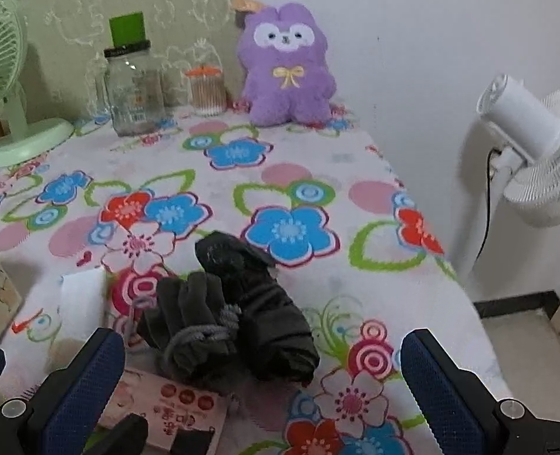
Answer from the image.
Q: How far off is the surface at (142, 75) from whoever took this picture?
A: The depth is 0.46 m.
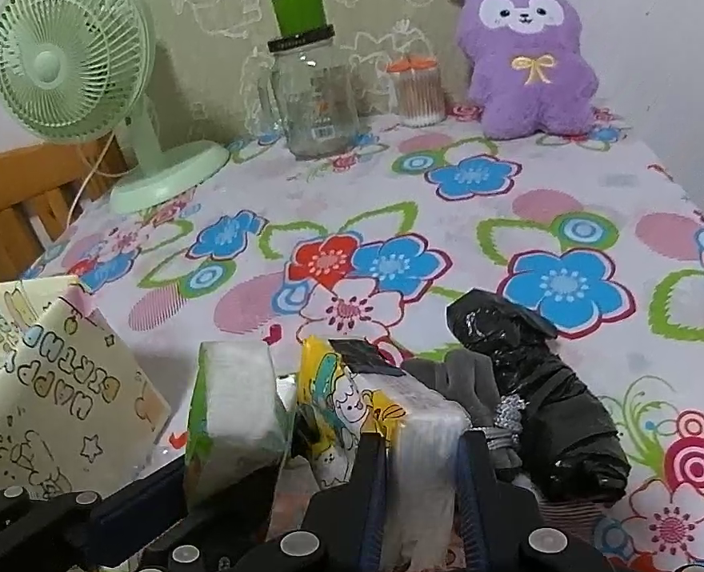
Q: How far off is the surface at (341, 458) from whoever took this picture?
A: The depth is 0.14 m.
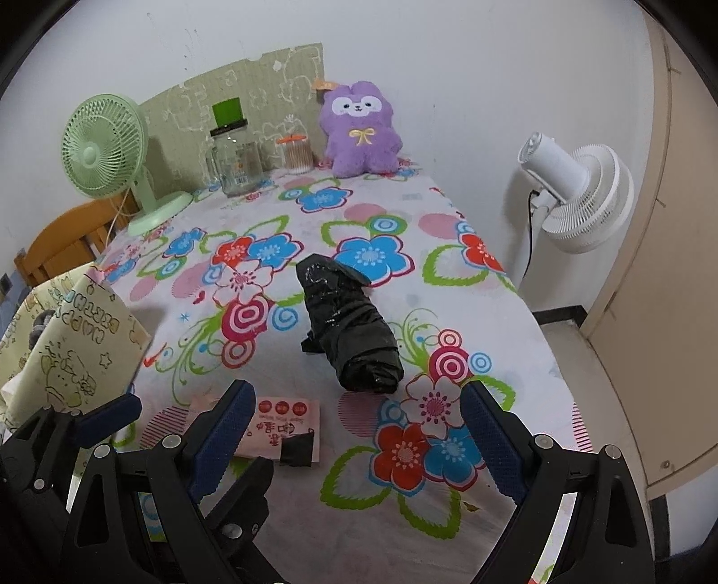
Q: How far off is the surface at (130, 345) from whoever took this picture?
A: The depth is 0.18 m.
